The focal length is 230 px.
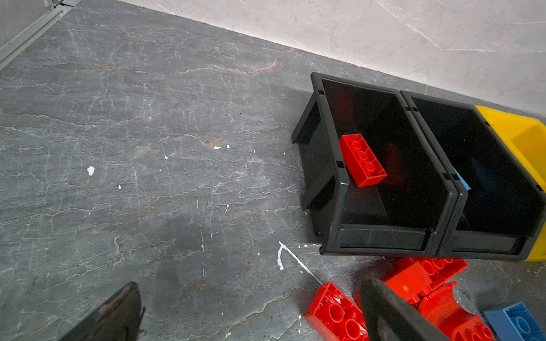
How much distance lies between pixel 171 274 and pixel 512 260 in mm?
356

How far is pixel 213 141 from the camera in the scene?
274 millimetres

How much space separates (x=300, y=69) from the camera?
0.42m

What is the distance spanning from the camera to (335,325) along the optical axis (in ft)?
0.63

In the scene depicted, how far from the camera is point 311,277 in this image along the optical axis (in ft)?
0.72

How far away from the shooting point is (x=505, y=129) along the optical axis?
1.204ft

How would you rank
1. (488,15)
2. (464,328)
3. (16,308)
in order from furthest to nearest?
1. (488,15)
2. (464,328)
3. (16,308)

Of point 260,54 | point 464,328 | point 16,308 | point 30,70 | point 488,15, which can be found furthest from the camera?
point 488,15

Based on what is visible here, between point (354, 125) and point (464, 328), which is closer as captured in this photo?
point (464, 328)

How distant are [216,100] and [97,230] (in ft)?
0.67

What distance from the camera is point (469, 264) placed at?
28.6 cm

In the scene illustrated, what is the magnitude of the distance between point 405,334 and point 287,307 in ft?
0.48

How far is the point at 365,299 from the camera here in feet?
0.32

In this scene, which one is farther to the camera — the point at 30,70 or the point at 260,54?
the point at 260,54

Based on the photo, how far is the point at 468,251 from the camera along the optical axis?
0.25 metres

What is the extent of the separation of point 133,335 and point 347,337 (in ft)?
0.53

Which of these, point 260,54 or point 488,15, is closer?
point 260,54

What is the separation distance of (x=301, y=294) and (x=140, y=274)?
141mm

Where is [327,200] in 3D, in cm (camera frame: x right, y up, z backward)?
(4.9, -2.6, -21.7)

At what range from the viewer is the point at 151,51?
0.33 metres

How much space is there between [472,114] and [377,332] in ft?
1.14

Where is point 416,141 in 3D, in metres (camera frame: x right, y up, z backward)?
(0.152, 0.030, -0.256)

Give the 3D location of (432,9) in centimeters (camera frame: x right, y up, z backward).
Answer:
(29.3, 28.0, -44.5)
